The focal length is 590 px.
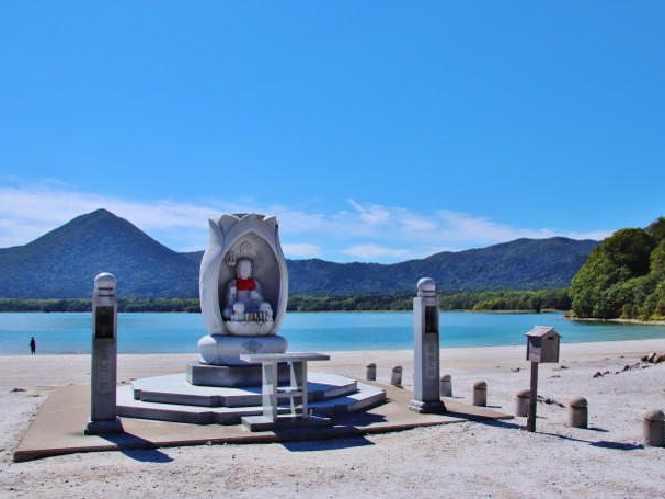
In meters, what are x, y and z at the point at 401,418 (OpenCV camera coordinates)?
(1.16, 2.84, 9.92)

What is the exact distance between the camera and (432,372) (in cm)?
1043

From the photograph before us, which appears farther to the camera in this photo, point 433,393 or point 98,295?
point 433,393

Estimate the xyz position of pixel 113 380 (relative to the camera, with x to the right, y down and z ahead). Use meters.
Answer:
(-3.20, 1.91, 8.67)

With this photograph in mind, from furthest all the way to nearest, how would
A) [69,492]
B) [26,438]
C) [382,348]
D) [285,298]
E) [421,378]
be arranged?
[382,348] → [285,298] → [421,378] → [26,438] → [69,492]

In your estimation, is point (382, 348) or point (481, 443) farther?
point (382, 348)

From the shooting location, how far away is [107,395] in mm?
8599

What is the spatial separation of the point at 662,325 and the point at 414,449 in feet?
202

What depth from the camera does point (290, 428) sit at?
8.89 meters

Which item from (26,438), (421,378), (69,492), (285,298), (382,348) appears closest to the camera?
(69,492)

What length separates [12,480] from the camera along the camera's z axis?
6.59 metres

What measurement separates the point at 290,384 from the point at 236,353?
1.46 meters

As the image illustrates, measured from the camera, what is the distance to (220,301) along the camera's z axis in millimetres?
12374

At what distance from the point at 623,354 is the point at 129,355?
25136 millimetres

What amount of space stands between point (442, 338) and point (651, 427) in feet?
150

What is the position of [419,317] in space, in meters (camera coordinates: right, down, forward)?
(1.54, 1.21, 10.48)

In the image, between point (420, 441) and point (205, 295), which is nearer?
point (420, 441)

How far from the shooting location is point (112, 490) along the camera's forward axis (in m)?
6.16

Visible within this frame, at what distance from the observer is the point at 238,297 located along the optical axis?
1224 cm

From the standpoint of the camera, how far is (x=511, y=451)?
26.3 feet

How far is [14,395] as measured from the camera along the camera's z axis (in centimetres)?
1440

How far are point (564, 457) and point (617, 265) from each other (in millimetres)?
78450

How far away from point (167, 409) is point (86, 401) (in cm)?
306
